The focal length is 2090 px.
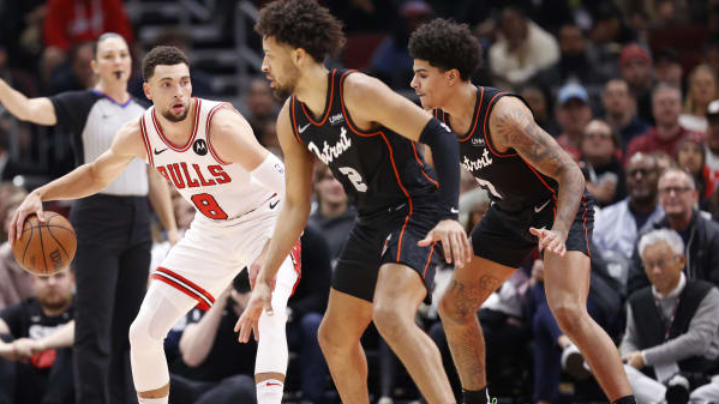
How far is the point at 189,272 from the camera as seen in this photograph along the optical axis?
11217 mm

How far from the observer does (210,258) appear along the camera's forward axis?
37.2ft

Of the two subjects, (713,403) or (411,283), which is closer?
(411,283)

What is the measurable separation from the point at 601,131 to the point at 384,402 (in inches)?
154

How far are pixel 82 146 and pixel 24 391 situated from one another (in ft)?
9.72

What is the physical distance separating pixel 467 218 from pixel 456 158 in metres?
6.90

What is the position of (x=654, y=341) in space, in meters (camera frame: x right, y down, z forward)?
(2.04, 0.96, 14.43)

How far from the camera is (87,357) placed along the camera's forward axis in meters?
13.3

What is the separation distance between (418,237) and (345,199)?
310 inches

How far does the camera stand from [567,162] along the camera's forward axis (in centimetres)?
1028

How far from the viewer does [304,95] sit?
990 centimetres

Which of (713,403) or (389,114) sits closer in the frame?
(389,114)

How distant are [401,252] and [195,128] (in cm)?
193

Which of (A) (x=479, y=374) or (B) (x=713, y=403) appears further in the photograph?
(B) (x=713, y=403)

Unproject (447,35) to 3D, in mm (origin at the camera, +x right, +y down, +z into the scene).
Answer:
(435, -828, 10359)

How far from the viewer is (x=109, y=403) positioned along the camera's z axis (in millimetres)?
13803

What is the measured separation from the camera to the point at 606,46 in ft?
79.4

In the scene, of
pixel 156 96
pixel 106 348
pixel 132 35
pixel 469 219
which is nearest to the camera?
pixel 156 96

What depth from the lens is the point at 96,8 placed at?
23.3 metres

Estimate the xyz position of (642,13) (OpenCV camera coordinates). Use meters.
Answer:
(3.41, -2.27, 25.14)

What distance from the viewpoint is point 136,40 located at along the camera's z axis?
25305 millimetres

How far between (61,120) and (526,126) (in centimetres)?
425

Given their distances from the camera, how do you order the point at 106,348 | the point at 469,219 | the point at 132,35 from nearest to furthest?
1. the point at 106,348
2. the point at 469,219
3. the point at 132,35
